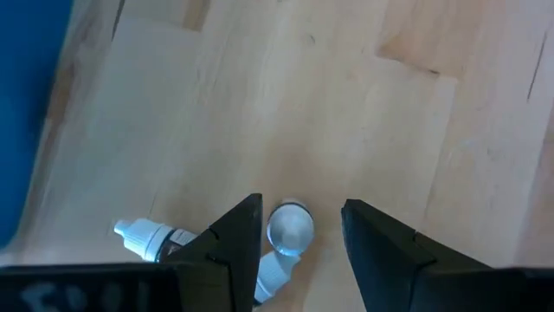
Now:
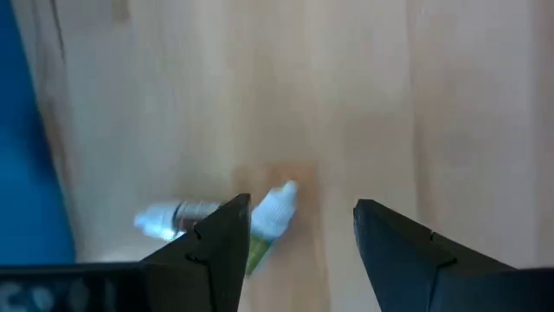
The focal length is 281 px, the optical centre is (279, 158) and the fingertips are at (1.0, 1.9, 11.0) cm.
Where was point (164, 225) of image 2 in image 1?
[152, 244]
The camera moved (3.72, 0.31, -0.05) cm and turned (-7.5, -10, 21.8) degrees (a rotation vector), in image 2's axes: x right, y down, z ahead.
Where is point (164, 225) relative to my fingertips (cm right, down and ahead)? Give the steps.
In image 1: (152, 244)
Lens distortion: small
With the camera's turn undone = (152, 244) rotated by (7.5, 10, -21.8) degrees = (240, 231)
Shift in x = 240 − 164 = 76 px
Pixels from centre = 240 − 279 = -39 px
Depth = (focal length × move right − pixels from centre × move ahead) ÷ shift = (281 × 3.72 − (-39) × (-0.05)) ÷ 76 = (1045.32 − 1.95) ÷ 76 = 1043.37 ÷ 76 = 13.7 cm
Right of the camera = (x − centre x) × depth ÷ focal length = (164 − 279) × 13.7 ÷ 281 = -5.6 cm
Down from the camera = (y − centre y) × depth ÷ focal length = (225 − 158) × 13.7 ÷ 281 = 3.3 cm
Offset = (right, down, depth) − fingertips = (-5.6, 3.3, 13.7) − (1.0, 1.9, 11.0) = (-6.6, 1.4, 2.7) cm
Would closing now pinch that exact spot? no
